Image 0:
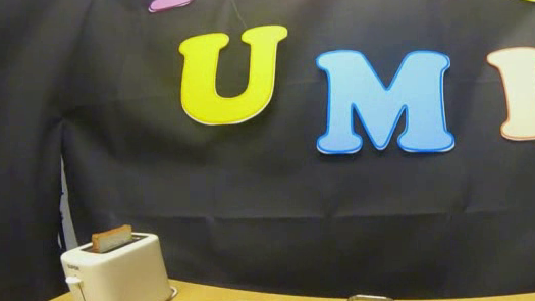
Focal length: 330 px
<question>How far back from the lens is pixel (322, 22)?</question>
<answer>around 851 millimeters</answer>
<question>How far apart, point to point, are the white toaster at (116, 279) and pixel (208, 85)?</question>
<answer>around 617 millimeters</answer>
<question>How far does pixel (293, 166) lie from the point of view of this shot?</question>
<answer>around 816 millimeters</answer>
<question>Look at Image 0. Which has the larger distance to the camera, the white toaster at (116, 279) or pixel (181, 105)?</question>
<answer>pixel (181, 105)</answer>
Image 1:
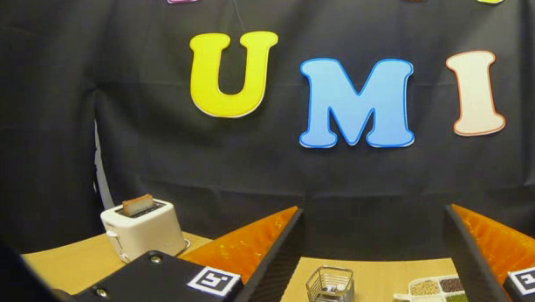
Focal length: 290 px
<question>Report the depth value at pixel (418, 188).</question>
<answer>around 732 millimeters</answer>
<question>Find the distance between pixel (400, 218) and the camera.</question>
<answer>around 756 millimeters</answer>
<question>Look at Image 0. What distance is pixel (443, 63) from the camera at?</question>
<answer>around 732 millimeters</answer>
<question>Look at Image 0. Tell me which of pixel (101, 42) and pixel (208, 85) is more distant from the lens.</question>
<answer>pixel (101, 42)</answer>
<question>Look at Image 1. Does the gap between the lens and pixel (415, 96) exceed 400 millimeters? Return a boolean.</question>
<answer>true</answer>
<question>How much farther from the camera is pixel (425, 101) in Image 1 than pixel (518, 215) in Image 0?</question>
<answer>114 millimeters</answer>
